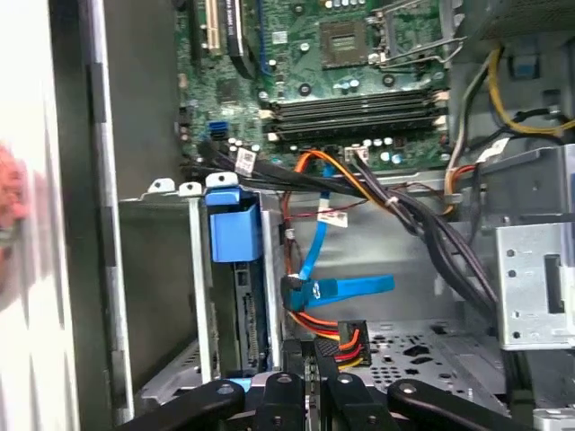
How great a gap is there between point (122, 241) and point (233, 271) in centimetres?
8.0

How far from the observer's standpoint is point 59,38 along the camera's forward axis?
0.598 ft

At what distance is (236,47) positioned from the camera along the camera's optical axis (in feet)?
0.865

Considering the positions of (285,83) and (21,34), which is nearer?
(285,83)

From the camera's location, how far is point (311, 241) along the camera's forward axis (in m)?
0.342

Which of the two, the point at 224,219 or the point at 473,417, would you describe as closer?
the point at 473,417

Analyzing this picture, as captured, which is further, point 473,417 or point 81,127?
point 81,127

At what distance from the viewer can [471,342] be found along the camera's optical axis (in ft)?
0.954

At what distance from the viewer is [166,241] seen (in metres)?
0.297

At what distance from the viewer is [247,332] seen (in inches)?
7.65

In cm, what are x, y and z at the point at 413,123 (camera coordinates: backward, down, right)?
(-29.3, -7.9, 10.6)

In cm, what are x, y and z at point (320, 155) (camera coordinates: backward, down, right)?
(-28.6, -5.1, 2.8)

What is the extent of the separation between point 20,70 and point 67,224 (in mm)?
307

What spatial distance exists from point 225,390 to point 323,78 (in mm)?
286

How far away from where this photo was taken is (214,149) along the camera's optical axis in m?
0.274

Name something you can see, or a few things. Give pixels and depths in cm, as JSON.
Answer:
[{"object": "cage", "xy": [170, 277], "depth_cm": 29.3}]

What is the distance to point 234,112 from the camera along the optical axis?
332 millimetres

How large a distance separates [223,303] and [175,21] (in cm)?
28.8
